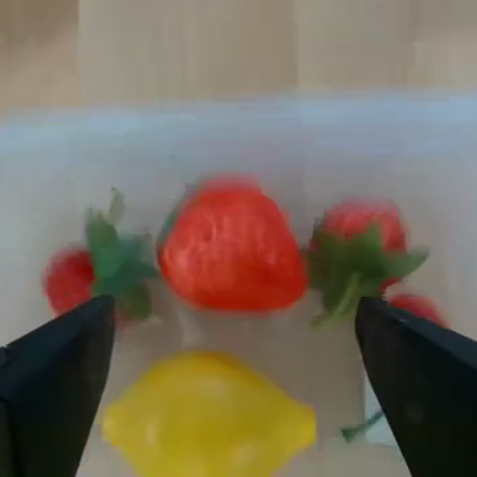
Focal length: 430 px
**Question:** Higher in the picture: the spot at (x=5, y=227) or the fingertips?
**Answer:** the spot at (x=5, y=227)

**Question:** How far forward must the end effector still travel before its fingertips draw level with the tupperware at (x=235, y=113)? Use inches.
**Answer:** 3.2 inches

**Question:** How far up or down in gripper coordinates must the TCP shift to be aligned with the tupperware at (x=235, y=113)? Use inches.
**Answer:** up by 1.8 inches

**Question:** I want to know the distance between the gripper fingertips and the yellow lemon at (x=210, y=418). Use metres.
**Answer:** 0.031 metres

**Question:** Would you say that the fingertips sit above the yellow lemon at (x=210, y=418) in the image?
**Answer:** yes

